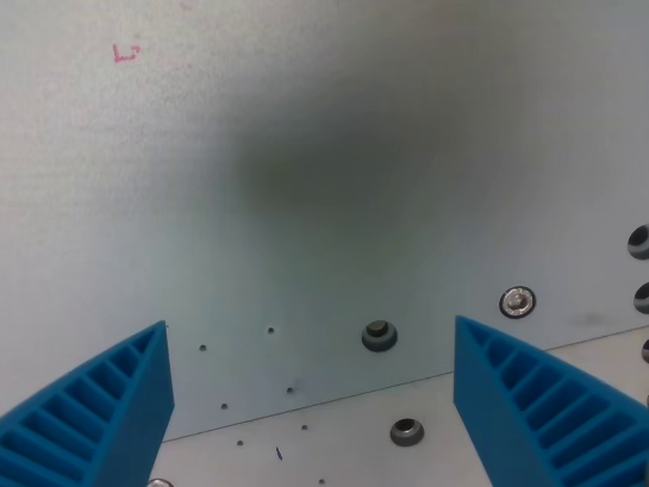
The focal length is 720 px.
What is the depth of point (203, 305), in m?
0.361
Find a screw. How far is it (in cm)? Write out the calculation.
Pixel: (517, 303)
Edges: (500, 302), (535, 302)
Size in pixels = 535 - 500 = 35 px
Physical size ≈ 1.7 cm
Depth = focal length · physical size / size in pixels = 720 · 1.7 / 35 = 35.0 cm
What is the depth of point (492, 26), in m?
0.309
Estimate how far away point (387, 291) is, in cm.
36.0
